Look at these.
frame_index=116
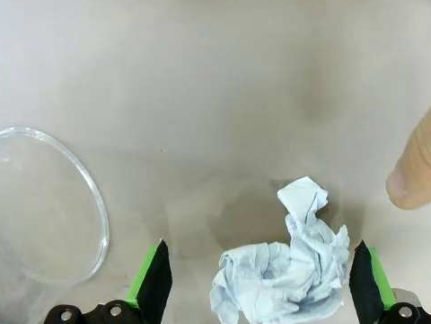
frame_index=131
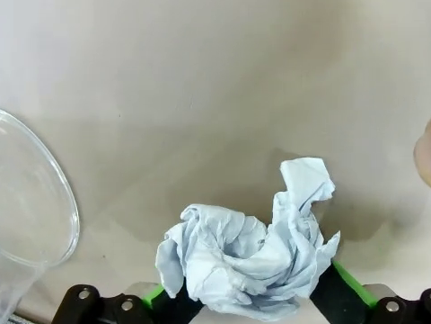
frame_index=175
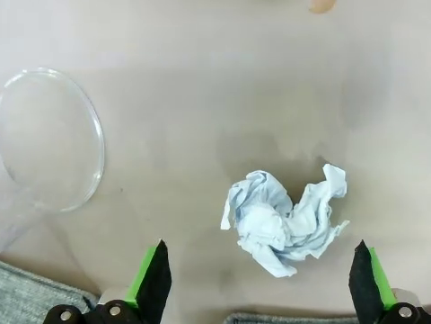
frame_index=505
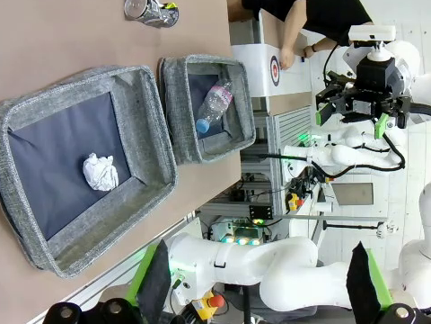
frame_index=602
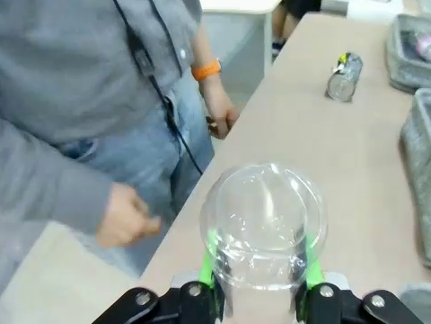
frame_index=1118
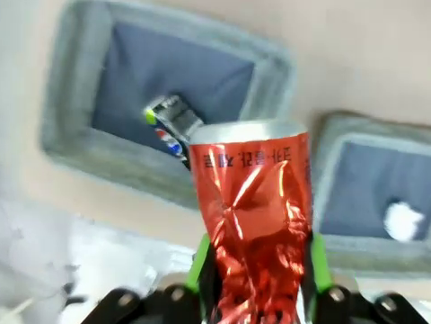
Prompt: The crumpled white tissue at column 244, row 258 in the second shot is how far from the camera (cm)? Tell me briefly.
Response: Roughly 11.0 centimetres from the viewpoint.

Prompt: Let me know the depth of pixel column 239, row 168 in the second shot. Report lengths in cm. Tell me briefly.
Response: About 11.7 centimetres.

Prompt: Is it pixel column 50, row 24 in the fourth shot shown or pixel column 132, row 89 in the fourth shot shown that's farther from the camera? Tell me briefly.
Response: Pixel column 132, row 89 in the fourth shot shown sits farther back.

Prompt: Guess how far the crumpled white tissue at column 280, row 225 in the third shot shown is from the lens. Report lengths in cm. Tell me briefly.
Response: 14.9 centimetres, roughly.

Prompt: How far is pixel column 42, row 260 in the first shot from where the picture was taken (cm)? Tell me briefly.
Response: That's 14.5 centimetres.

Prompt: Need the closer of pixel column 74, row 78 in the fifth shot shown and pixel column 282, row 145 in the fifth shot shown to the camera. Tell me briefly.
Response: pixel column 74, row 78 in the fifth shot shown

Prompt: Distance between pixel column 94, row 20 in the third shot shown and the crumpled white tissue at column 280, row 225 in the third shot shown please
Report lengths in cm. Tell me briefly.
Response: Best guess: 14.0 centimetres.

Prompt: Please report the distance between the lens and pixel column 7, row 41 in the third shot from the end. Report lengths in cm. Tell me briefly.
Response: It's roughly 39.3 centimetres from the lens.

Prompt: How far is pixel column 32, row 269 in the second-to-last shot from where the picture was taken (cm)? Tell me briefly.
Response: 142.1 centimetres, roughly.

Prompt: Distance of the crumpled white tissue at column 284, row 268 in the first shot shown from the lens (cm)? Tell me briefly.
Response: Somewhere near 14.2 centimetres.

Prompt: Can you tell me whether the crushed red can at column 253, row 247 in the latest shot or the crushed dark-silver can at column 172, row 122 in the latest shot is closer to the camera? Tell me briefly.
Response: It's the crushed red can.

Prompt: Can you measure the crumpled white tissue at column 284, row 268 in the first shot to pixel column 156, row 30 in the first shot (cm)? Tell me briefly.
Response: Roughly 11.8 centimetres.

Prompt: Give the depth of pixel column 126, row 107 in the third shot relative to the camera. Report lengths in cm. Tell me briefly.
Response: Depth: 16.4 centimetres.

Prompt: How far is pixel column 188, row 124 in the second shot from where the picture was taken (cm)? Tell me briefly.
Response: It's 11.1 centimetres away.

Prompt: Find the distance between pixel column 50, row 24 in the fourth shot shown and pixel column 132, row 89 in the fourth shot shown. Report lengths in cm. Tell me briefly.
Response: About 19.8 centimetres, straight-line.

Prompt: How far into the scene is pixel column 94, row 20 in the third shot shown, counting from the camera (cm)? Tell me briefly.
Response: About 15.2 centimetres.

